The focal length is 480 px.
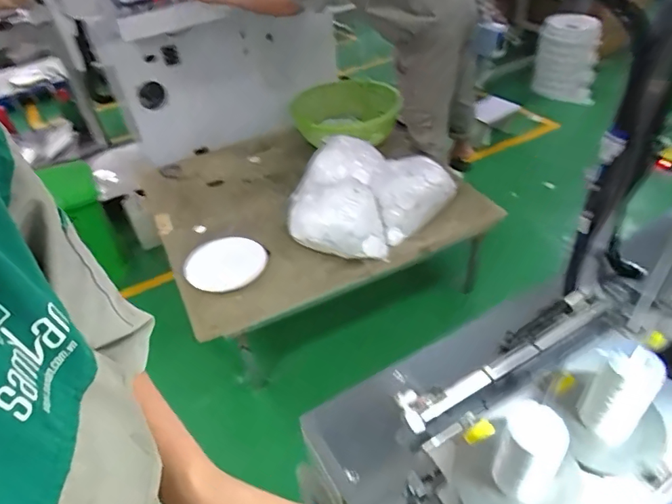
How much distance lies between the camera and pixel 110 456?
0.235 metres

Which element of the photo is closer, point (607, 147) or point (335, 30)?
point (607, 147)

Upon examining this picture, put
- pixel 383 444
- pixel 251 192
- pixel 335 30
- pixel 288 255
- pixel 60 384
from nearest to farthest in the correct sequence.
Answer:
pixel 60 384 → pixel 383 444 → pixel 288 255 → pixel 251 192 → pixel 335 30

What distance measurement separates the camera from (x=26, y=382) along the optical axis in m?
0.215

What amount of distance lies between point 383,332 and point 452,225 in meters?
0.450

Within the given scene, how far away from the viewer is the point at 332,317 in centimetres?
171.8

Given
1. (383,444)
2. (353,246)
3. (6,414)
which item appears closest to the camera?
(6,414)

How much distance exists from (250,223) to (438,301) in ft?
2.461

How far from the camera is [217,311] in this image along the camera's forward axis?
4.556ft

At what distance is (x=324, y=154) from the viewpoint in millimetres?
1677

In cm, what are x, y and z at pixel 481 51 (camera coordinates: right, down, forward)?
(68.6, -94.5, 224.4)

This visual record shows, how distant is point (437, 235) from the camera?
158.7 centimetres

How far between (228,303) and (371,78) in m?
1.588

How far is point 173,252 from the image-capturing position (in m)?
1.637

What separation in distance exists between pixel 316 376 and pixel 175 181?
101.0cm

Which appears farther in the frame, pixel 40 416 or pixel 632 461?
pixel 632 461

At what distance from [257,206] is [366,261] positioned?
0.506 m

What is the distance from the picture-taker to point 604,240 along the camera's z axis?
0.740 metres

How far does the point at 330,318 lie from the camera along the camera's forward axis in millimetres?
1714

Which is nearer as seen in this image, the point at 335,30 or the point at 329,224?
the point at 329,224

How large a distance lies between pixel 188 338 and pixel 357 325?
0.589m

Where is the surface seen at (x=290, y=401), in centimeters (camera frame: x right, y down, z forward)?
(-15.3, 50.0, 159.3)

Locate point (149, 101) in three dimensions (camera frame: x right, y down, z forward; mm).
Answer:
(-843, -678, 2149)
